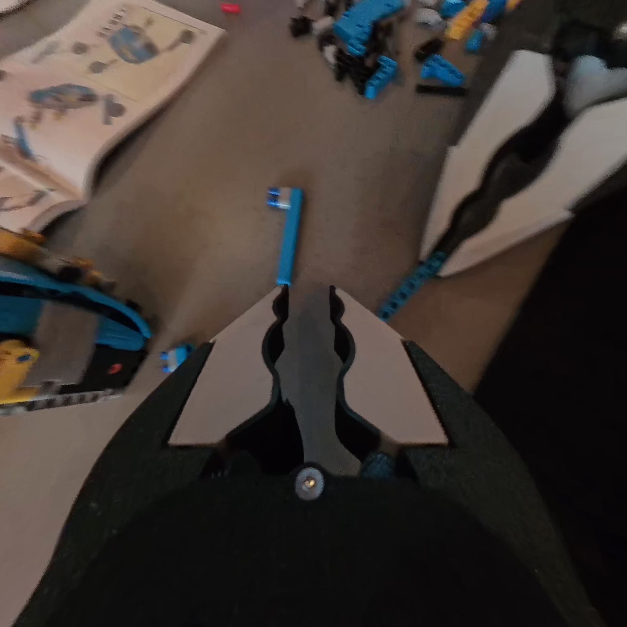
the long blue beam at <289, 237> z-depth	7 inches.
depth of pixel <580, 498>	5 inches.
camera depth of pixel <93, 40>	9 inches.
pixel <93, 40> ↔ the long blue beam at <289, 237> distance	10 inches.
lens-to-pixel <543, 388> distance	5 inches.
